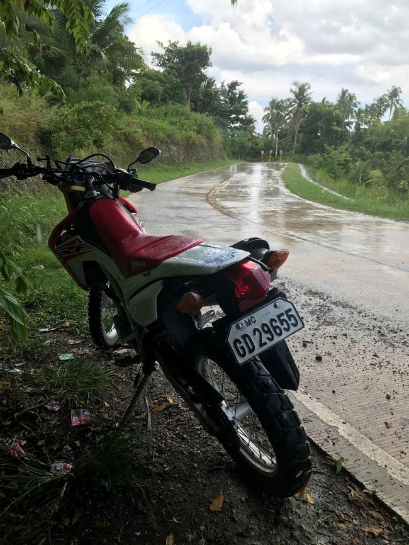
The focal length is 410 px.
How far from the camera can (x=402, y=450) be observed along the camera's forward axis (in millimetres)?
2258

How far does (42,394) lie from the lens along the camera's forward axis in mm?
2664

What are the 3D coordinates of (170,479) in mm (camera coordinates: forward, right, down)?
(2049, -168, 1036)

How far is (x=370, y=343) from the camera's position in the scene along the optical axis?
3.60m

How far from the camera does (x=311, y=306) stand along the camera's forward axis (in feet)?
14.7

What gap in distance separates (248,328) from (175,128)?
34.9 meters

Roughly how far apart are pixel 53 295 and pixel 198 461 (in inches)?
110

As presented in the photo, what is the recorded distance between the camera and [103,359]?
3.24 metres

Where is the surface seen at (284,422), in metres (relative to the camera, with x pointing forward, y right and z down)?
(1.72, 0.34, 0.63)

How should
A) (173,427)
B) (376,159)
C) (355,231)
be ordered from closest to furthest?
1. (173,427)
2. (355,231)
3. (376,159)

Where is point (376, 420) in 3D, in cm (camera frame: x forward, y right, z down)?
(252, 106, 91)

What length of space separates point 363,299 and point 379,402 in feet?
7.10

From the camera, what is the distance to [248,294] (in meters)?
1.81

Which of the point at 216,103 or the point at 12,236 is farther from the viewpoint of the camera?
the point at 216,103

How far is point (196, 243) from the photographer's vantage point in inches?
83.7

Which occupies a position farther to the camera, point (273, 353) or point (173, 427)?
point (173, 427)

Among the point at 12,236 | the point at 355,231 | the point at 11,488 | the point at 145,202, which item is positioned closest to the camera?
the point at 11,488

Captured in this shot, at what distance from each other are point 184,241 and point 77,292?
2.67 m

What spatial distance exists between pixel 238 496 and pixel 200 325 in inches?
34.1

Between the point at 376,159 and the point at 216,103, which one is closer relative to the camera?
the point at 376,159

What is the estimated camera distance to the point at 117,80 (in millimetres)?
27781

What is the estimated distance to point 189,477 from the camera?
2066mm

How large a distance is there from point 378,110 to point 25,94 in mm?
72046
